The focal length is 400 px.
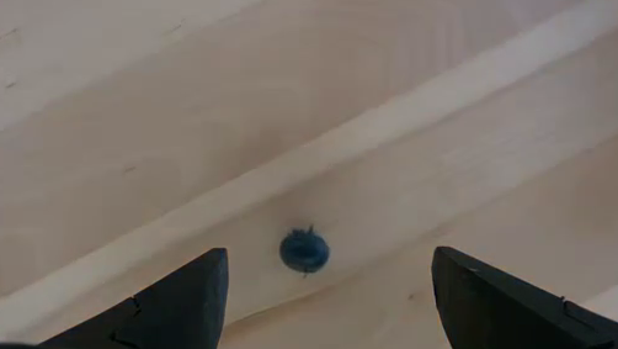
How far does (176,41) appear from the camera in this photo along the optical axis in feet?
0.42

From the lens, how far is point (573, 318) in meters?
0.07

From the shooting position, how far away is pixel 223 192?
5.11 inches

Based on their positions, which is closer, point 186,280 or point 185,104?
point 186,280

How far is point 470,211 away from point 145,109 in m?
0.12

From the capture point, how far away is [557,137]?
0.492 feet

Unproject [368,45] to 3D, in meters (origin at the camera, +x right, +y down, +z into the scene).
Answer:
(0.020, -0.043, 0.137)

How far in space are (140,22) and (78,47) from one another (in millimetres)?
21

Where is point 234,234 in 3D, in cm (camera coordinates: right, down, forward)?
(-2.5, 2.0, 13.0)

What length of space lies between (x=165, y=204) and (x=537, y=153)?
0.13 m

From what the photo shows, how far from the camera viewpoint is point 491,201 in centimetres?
14.6

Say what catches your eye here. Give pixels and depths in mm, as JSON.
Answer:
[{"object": "small dark berry", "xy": [304, 250], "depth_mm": 133}]

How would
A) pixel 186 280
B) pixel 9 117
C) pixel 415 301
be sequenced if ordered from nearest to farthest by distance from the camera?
pixel 186 280, pixel 9 117, pixel 415 301

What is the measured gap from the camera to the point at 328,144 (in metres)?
0.14

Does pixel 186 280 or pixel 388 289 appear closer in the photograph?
pixel 186 280

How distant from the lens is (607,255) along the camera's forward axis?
0.15 metres

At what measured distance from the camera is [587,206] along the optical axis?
153 mm

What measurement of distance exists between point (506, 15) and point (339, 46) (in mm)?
61
